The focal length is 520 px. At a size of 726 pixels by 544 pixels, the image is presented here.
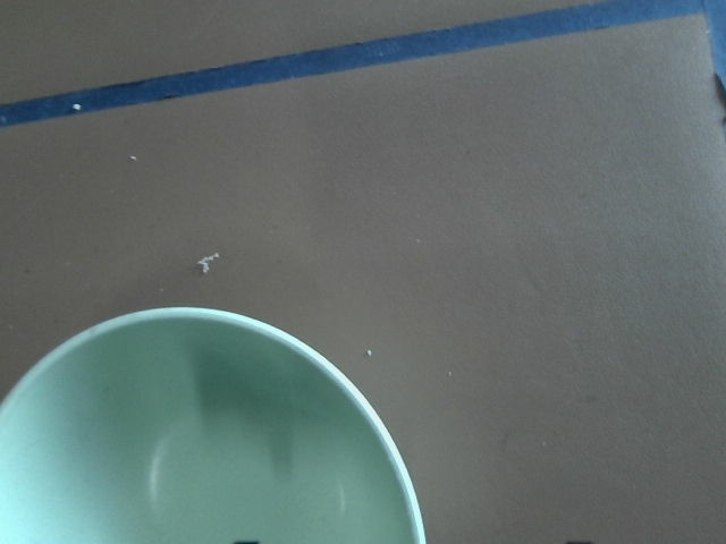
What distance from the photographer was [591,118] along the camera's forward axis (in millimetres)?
192

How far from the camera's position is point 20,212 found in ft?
0.724

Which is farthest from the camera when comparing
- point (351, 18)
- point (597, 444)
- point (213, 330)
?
point (351, 18)

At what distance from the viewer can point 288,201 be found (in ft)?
0.674

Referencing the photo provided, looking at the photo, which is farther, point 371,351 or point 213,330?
point 371,351

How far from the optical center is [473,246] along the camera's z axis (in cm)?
19.4

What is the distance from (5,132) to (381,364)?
0.621 feet

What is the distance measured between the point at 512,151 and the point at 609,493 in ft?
0.414

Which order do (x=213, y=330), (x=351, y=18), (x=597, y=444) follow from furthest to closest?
(x=351, y=18) → (x=597, y=444) → (x=213, y=330)

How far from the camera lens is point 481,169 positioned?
196 millimetres

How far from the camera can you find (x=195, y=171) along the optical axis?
0.211 metres

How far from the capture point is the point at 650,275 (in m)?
0.185

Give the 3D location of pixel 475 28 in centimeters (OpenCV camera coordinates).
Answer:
(4.3, -9.2, 20.1)

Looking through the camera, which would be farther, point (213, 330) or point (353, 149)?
point (353, 149)

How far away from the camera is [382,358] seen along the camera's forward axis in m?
0.196

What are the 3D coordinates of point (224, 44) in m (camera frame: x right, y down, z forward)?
(-0.057, -0.092, 0.214)

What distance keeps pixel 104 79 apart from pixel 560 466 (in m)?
0.235

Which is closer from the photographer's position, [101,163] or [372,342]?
[372,342]

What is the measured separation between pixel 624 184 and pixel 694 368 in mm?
69

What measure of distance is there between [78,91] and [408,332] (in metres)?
0.171

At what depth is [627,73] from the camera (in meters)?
0.192

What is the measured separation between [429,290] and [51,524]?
0.491 feet

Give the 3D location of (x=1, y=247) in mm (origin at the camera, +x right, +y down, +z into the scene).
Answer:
(-153, -10, 221)
